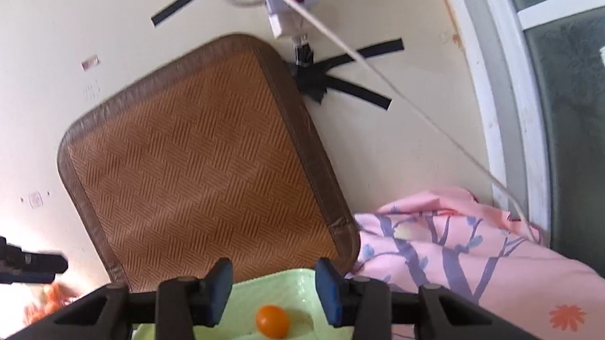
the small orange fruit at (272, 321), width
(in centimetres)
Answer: 3.4 cm
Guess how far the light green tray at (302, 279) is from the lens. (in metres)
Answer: 0.294 m
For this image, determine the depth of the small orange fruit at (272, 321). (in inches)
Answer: 11.1 in
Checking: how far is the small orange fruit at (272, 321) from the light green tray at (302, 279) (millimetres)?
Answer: 48 mm
